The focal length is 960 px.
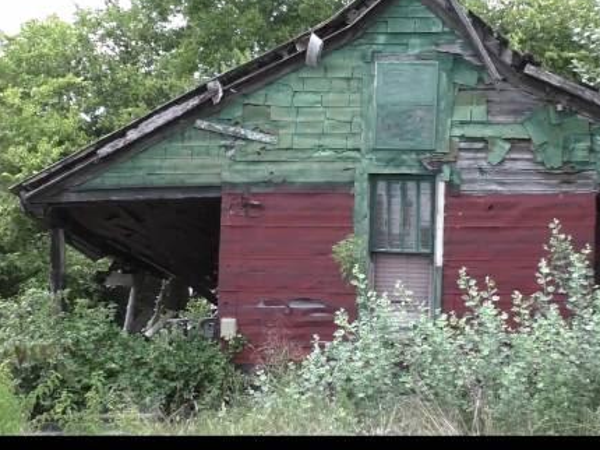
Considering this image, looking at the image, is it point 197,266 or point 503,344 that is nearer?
point 503,344

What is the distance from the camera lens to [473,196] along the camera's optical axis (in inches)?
433

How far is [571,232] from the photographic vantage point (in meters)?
10.8

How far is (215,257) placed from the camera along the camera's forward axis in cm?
1546

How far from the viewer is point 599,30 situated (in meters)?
9.05

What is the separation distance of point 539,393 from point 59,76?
22686 mm

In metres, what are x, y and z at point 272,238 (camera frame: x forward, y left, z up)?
(11.37, 0.32, -0.16)

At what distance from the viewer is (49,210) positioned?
11978 mm

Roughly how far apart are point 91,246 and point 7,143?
5510 millimetres

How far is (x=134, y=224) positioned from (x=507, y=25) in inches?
632

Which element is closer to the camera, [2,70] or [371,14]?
[2,70]

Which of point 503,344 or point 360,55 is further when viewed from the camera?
point 360,55

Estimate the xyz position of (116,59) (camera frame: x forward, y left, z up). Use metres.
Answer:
(29.14, 5.54, 5.00)

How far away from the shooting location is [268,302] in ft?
37.3

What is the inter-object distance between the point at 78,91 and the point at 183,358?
1859cm

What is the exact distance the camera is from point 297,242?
37.2ft

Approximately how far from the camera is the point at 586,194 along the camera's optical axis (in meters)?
10.8

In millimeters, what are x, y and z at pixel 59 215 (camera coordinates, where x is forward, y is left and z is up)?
(12307, 3034, 119)

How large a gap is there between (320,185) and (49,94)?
16.5 m

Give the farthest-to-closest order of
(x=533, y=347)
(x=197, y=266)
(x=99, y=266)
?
(x=99, y=266), (x=197, y=266), (x=533, y=347)

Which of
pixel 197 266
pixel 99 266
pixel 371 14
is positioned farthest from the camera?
pixel 99 266

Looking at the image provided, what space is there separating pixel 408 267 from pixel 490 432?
12.4 ft

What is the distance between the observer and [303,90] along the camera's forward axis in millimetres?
11256
